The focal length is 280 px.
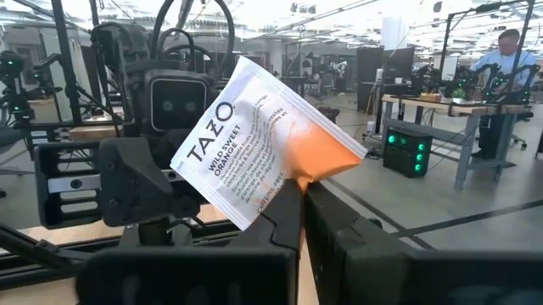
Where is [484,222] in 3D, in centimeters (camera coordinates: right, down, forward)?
(178.1, 60.3, 228.7)

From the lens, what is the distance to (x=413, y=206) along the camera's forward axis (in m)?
2.57

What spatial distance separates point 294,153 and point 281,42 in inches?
204.39

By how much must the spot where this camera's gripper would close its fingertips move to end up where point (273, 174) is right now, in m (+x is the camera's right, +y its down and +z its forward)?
(-0.010, -0.009, 0.002)

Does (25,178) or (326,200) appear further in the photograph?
(25,178)

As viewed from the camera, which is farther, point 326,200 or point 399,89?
point 399,89

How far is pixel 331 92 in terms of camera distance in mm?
5109

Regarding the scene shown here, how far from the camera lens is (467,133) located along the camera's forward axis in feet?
9.25

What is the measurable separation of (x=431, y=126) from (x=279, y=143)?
3911mm

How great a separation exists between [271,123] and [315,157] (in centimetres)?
2.4

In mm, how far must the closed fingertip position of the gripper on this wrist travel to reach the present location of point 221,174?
34

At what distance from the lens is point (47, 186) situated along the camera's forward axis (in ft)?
0.57

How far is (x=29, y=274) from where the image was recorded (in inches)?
16.63

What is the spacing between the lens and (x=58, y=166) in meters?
0.19

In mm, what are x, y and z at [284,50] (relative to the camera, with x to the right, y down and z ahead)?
(244, -1799, 4960)

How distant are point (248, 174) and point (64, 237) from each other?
60.6 centimetres

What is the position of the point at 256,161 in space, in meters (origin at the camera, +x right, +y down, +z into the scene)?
(-0.006, 0.005, 0.114)

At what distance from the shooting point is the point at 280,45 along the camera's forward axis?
4.93 m

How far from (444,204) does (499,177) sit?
1.20 metres

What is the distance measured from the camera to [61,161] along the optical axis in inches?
7.29

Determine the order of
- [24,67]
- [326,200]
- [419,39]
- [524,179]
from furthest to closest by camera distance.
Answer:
[419,39]
[524,179]
[24,67]
[326,200]

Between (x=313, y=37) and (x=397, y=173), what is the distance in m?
2.89

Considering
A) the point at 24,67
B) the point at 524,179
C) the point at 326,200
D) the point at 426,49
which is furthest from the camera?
the point at 426,49

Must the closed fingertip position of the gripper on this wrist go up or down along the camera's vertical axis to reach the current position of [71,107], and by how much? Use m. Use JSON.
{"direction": "up", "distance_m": 0.269}

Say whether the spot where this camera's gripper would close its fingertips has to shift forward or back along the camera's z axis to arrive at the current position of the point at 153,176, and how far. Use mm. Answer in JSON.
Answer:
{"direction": "forward", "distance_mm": 68}

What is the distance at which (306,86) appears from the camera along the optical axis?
5090 mm

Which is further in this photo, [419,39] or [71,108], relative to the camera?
[419,39]
